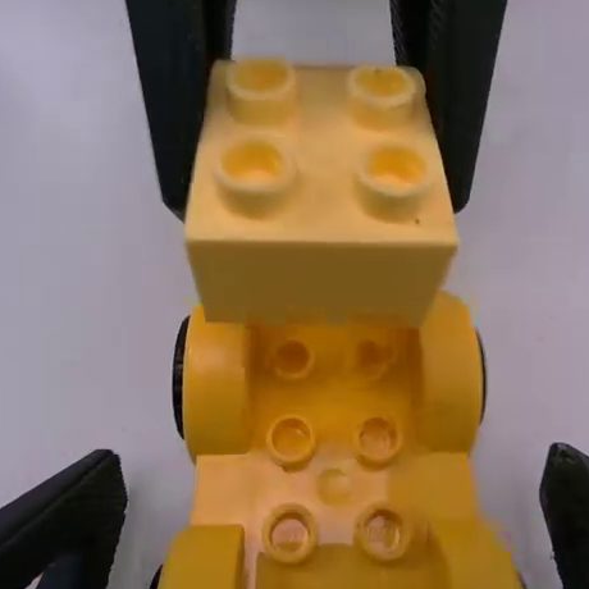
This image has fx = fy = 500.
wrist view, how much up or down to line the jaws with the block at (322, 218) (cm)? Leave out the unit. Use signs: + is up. +5
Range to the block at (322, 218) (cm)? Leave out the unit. 6
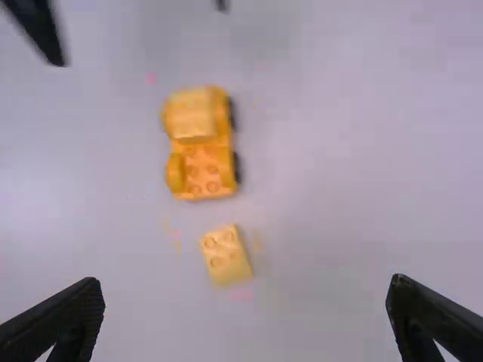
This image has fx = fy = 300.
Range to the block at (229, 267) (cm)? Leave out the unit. 24
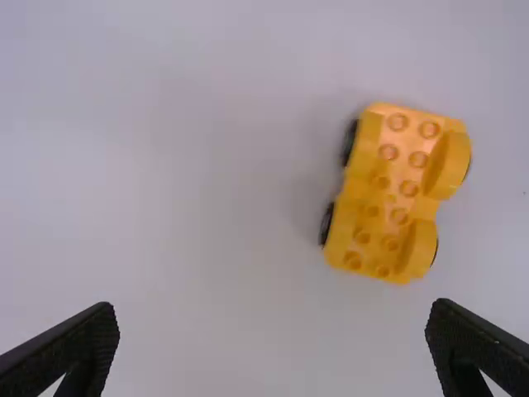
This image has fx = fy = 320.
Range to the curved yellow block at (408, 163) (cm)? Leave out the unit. 16
